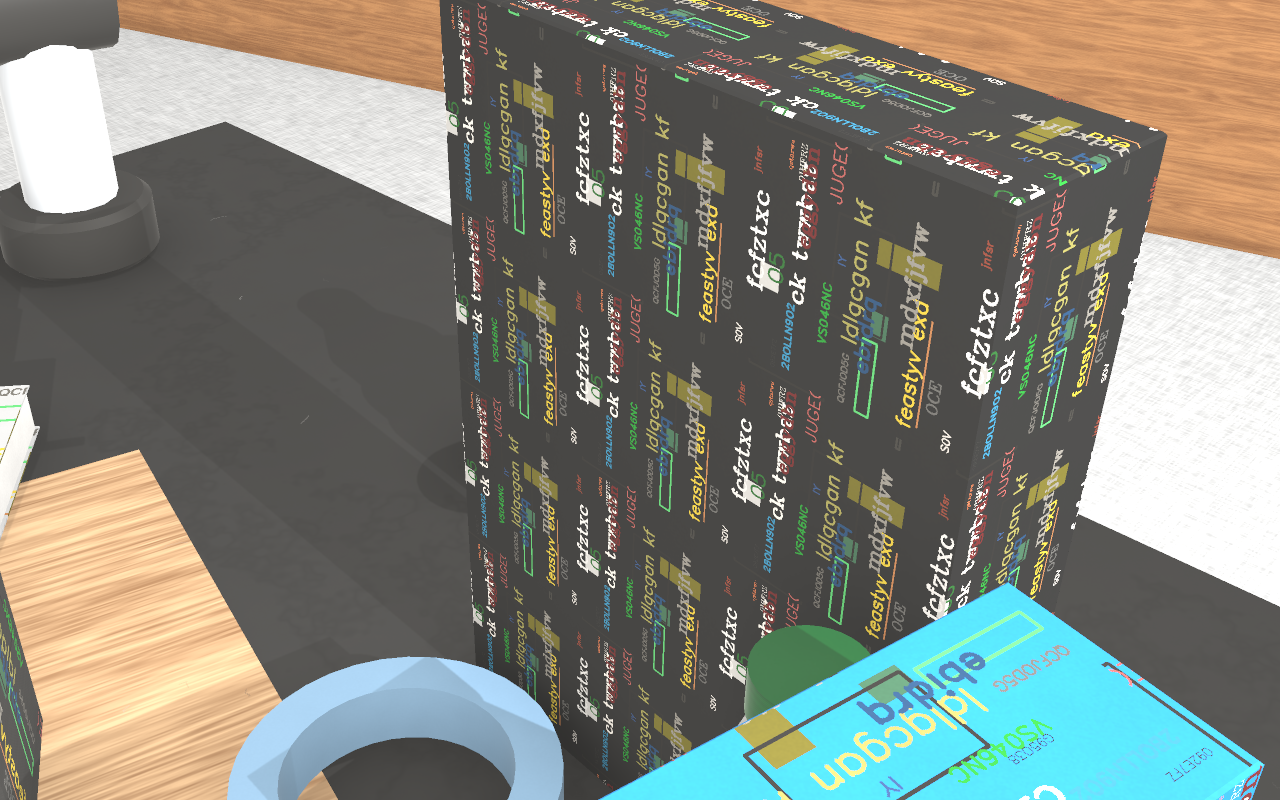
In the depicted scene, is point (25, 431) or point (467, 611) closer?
point (467, 611)

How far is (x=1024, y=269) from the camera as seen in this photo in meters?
0.287

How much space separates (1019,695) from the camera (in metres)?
0.255

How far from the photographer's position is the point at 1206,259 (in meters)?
2.389

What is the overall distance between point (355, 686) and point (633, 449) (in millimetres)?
156

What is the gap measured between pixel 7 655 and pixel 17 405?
0.673 feet

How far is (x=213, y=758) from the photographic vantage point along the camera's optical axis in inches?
19.34

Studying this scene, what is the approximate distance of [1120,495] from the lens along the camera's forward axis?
1.813 metres

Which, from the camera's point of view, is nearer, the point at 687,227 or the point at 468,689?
the point at 687,227

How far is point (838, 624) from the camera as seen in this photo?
0.360 meters

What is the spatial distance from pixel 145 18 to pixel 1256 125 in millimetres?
2366

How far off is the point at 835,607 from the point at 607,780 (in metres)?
0.158

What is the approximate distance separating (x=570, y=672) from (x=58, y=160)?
46.1 cm

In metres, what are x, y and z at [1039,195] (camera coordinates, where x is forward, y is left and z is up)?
(0.278, -0.079, 0.040)

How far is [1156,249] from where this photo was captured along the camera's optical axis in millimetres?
2417

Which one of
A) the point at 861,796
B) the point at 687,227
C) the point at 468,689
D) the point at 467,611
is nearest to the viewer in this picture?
the point at 861,796

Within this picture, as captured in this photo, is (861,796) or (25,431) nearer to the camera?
(861,796)

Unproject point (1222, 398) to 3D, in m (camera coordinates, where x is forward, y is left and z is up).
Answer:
(2.017, -0.832, 0.002)

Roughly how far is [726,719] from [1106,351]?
158 mm

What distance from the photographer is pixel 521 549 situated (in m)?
0.470

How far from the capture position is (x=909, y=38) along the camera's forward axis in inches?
97.88

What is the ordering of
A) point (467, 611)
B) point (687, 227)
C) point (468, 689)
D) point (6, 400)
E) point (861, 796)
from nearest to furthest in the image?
point (861, 796) < point (687, 227) < point (468, 689) < point (467, 611) < point (6, 400)

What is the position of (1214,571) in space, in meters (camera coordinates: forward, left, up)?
(1.688, -0.687, -0.205)
